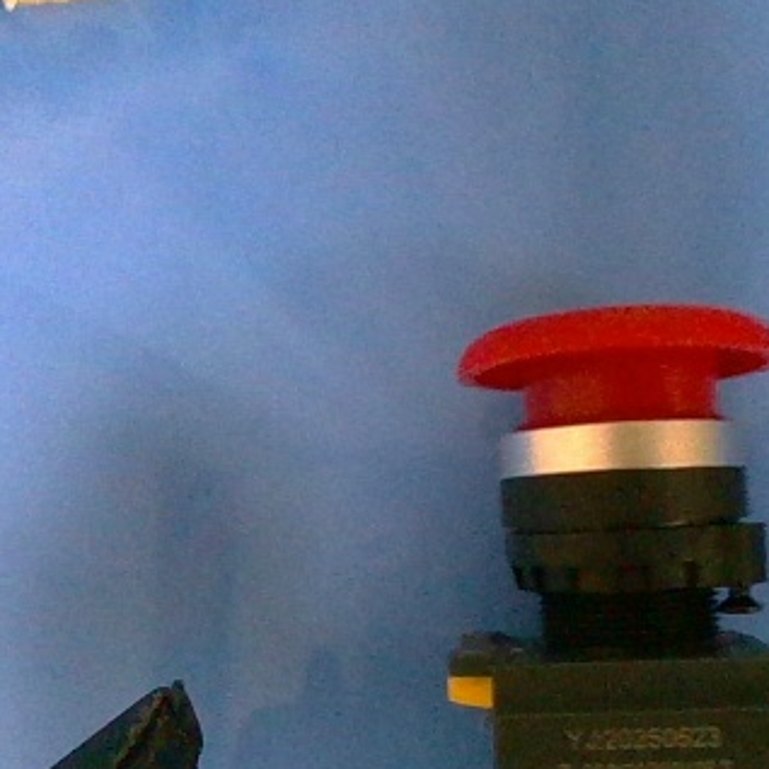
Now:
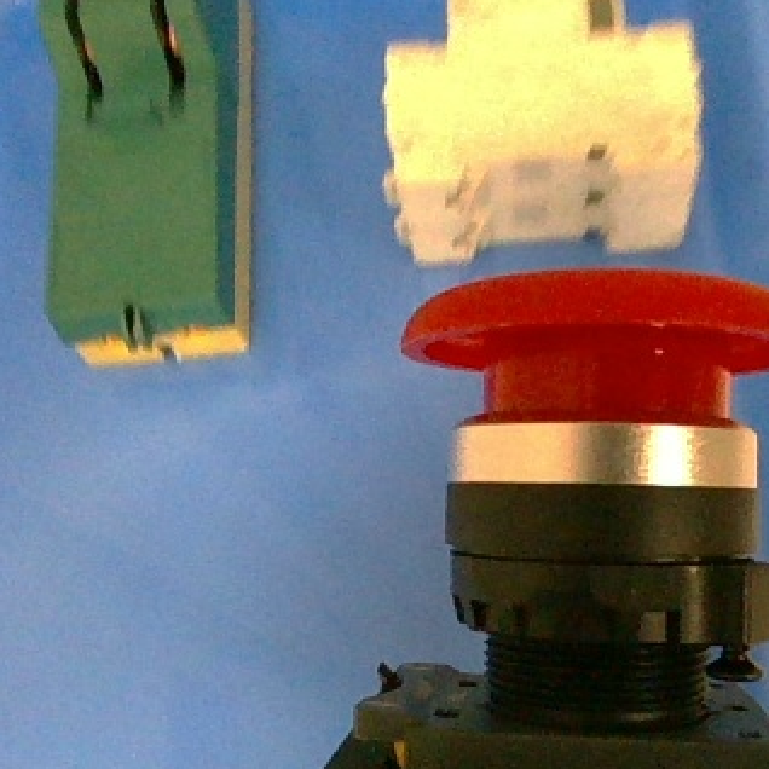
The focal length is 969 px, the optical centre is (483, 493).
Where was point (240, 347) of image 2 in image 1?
out of view
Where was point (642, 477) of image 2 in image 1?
moved
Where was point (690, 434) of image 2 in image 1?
moved
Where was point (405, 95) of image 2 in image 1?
out of view
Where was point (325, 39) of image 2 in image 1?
out of view
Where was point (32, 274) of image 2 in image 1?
out of view
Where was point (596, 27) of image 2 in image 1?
out of view
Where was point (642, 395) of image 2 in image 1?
moved
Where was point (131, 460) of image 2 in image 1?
out of view
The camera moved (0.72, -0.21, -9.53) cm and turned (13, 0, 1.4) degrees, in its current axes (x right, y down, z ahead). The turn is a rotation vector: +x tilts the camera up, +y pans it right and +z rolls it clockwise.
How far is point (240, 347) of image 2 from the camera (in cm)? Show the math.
In image 1: out of view, so can't triangulate
Depth by eye ≈ 25.0 cm
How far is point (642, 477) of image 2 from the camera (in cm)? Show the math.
In image 1: it moved, so can't triangulate
Depth by eye ≈ 7.8 cm
